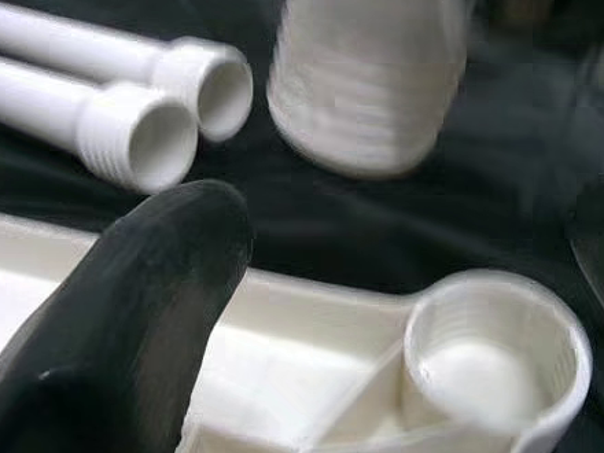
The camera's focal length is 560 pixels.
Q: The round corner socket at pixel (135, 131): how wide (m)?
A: 0.049 meters or so.
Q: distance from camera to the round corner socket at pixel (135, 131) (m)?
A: 0.233 meters or so.
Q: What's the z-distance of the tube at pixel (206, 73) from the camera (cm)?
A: Its depth is about 26.1 centimeters.
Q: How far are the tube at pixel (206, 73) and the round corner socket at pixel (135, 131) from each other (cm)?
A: ~4.6 centimeters
